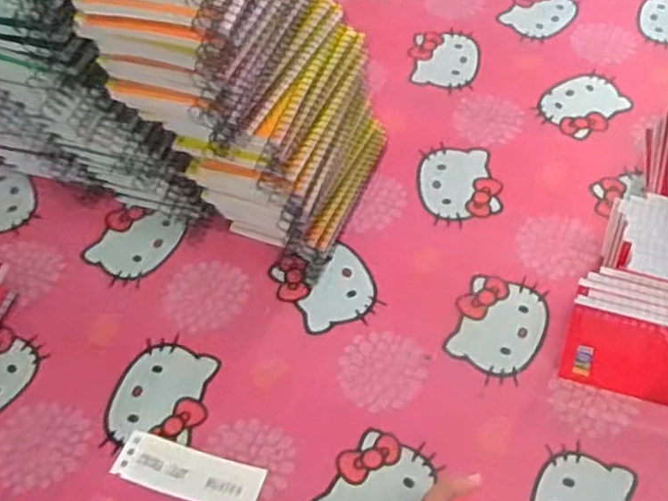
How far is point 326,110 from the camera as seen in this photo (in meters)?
0.528

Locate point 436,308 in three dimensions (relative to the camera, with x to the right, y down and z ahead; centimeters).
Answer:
(8.5, 4.7, 55.2)

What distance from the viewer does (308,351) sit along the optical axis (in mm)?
558

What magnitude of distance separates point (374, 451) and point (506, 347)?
4.85 inches

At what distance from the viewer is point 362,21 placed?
0.737 meters

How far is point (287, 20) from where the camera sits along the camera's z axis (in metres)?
0.457

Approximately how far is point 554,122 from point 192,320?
36.5 centimetres

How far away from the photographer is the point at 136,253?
63.4cm

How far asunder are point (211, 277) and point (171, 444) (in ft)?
0.443

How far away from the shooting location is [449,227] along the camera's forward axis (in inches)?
23.21

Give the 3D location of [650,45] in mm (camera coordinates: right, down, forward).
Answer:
(328, -214, 651)

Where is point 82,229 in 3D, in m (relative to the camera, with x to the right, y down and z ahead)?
(-0.207, -0.020, 0.656)

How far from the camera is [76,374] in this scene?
0.587 m

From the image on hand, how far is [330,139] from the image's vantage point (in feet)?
1.769

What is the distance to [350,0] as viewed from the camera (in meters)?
0.757
